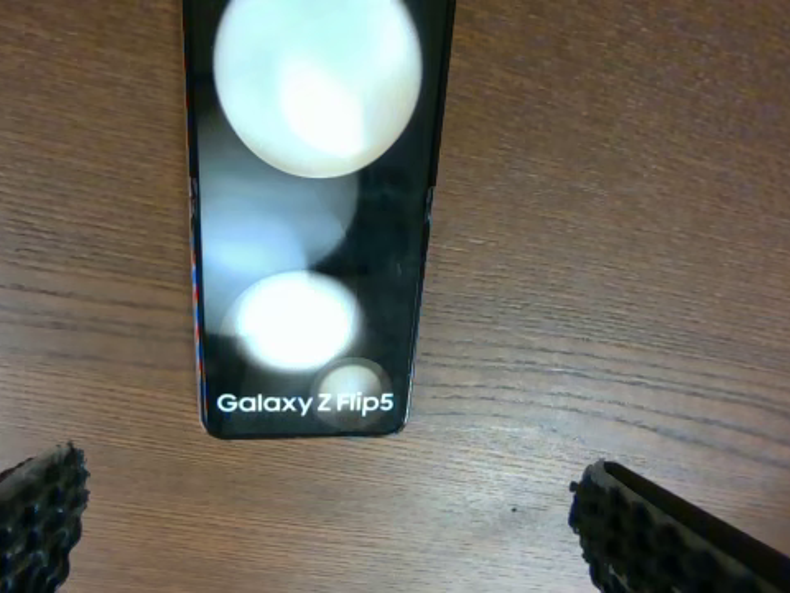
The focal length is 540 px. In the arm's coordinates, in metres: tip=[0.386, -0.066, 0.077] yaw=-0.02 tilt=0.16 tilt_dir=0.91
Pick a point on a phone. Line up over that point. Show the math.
Phone: pixel (316, 74)
Going straight down, the gripper lands at: (314, 324)
Gap right in the picture ≈ 0.001 m
Gap up in the picture ≈ 0.074 m
Picture right, in the arm's axes = (cos(yaw), sin(yaw)) = (cos(-0.02), sin(-0.02)) = (1.000, -0.020)
Picture up, in the arm's axes = (-sin(yaw), cos(yaw)) = (0.020, 1.000)
Move = gap right × picture right + gap up × picture up = 0.001 × (1.000, -0.020) + 0.074 × (0.020, 1.000) = (0.002, 0.074) m
New position = tip + move = (0.386, -0.066) + (0.002, 0.074) = (0.388, 0.008) m
Length of the move = √(0.002² + 0.074²) = 0.074 m
Already lined up (within 0.02 m)? 0.074 ≥ 0.02, so no
